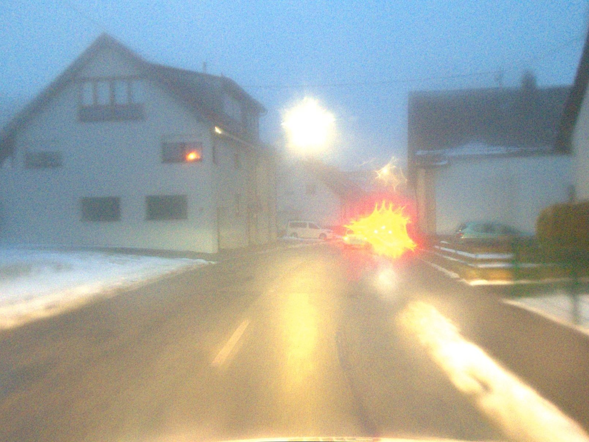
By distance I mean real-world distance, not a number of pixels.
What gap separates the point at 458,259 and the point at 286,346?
9.95 metres

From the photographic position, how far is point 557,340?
23.8 ft

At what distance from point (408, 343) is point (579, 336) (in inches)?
82.8

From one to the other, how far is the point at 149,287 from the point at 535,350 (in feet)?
31.0

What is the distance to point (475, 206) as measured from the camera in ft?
100

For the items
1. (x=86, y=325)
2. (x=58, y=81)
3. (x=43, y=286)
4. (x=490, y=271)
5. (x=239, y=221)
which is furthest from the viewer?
(x=239, y=221)

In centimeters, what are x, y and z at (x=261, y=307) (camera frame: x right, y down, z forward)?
(-59, 147, 1058)

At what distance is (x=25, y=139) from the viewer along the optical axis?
29635 mm

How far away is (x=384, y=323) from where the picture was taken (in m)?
9.29

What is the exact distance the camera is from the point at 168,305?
1089cm

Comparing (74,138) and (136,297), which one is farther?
(74,138)

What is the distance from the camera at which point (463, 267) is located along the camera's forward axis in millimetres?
15058

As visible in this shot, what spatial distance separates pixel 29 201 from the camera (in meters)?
29.7

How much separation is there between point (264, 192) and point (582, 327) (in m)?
34.5

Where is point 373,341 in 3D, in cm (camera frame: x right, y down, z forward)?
(104, 152, 783)

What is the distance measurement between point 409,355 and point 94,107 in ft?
84.6

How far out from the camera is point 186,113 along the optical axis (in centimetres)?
2839

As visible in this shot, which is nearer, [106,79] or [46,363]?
[46,363]

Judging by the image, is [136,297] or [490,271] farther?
[490,271]

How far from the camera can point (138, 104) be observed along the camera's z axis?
94.6 feet

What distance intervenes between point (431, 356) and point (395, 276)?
8.00 m

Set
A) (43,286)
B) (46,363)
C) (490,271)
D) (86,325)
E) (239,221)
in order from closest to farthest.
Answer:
(46,363) < (86,325) < (43,286) < (490,271) < (239,221)

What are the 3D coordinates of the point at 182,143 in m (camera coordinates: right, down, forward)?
(-5.42, -3.57, 28.74)
